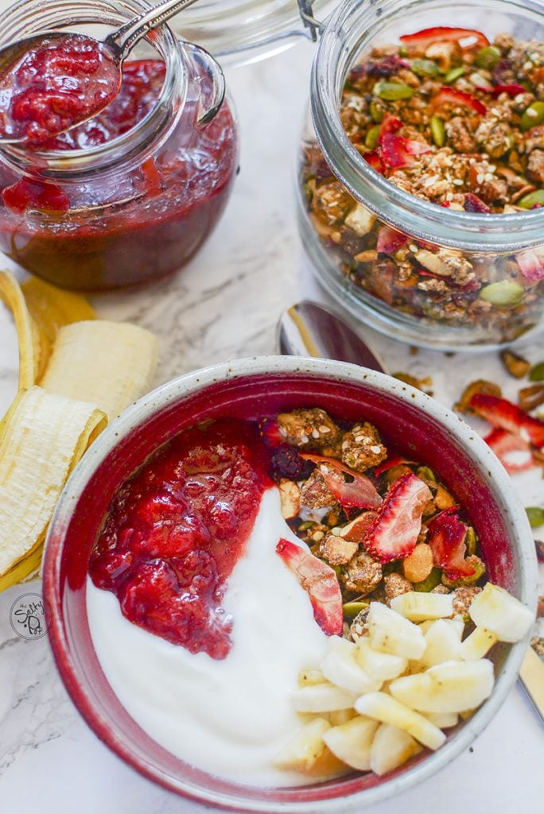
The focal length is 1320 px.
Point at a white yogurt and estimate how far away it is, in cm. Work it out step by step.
Location: (229, 687)
Opposite edges: (168, 748), (297, 540)
Size in the image = √((297 − 168)² + (748 − 540)²) = 245 px
Actual size ≈ 6.7 cm
Distance from the camera = focal length × actual size ÷ size in the image = 1320 × 6.7 ÷ 245 = 36.1 cm
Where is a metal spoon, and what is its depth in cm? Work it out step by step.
Location: (322, 336)
Opposite edges: (279, 318), (387, 371)
Size in the image = √((387 − 279)² + (371 − 318)²) = 120 px
Actual size ≈ 3.9 cm
Distance from the camera = focal length × actual size ÷ size in the image = 1320 × 3.9 ÷ 120 = 42.9 cm
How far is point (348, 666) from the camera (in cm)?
34.5
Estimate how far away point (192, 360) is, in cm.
44.1
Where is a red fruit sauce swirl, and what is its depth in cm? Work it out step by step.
Location: (184, 533)
Opposite edges: (149, 631), (225, 419)
Size in the image = √((225 − 149)² + (631 − 419)²) = 225 px
Actual size ≈ 6.3 cm
Distance from the camera = focal length × actual size ÷ size in the image = 1320 × 6.3 ÷ 225 = 37.0 cm
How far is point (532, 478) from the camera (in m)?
0.428
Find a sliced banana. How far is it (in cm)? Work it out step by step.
Location: (102, 364)
Opposite edges: (47, 367), (157, 359)
Size in the image = √((157 − 47)² + (367 − 359)²) = 110 px
Actual size ≈ 3.5 cm
Distance from the camera = focal length × actual size ÷ size in the image = 1320 × 3.5 ÷ 110 = 42.0 cm
